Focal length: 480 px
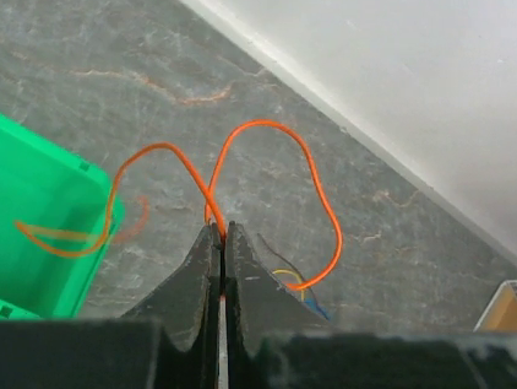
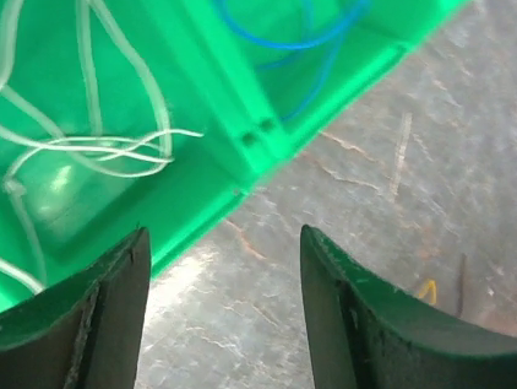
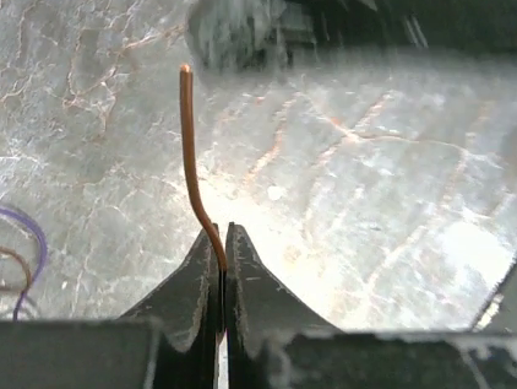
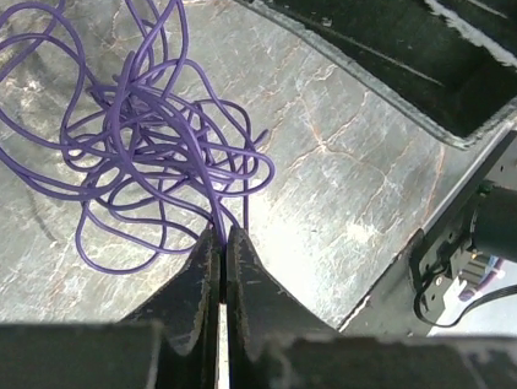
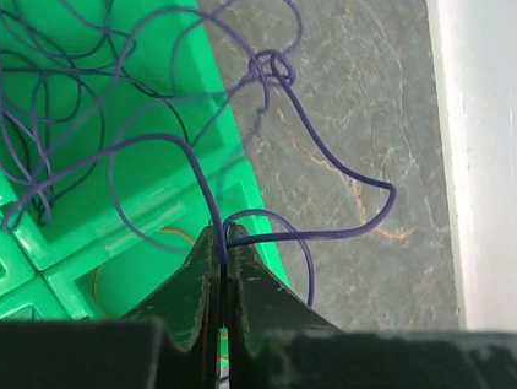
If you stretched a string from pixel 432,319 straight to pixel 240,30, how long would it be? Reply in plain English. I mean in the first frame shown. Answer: A string stretched from pixel 432,319 to pixel 240,30 would measure 46.6 cm.
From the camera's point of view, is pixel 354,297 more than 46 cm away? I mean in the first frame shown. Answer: Yes
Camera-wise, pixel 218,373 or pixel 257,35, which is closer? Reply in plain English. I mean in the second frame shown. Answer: Looking at pixel 218,373 and pixel 257,35, what sits nearer the lens is pixel 257,35.
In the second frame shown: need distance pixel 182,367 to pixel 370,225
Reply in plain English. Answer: From pixel 182,367 to pixel 370,225 it is 17.3 cm.
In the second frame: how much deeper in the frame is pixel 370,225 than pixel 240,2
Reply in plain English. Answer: From the camera, pixel 370,225 is more distant than pixel 240,2 by 12.2 cm.
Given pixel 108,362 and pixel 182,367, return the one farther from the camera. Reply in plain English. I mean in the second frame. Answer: In terms of distance to the camera, between pixel 108,362 and pixel 182,367 the larger belongs to pixel 182,367.
